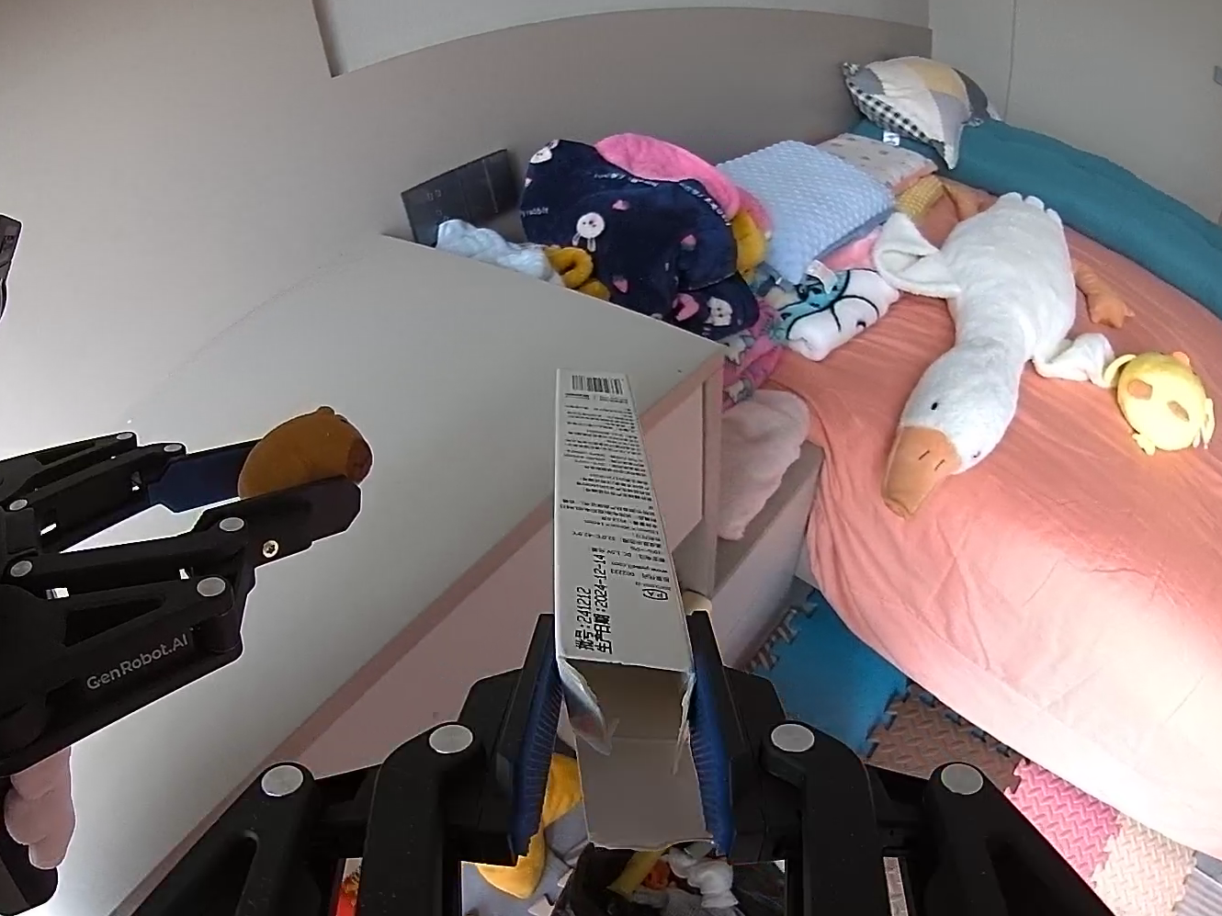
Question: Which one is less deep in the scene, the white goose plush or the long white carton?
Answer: the long white carton

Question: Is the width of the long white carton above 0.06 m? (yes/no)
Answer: no

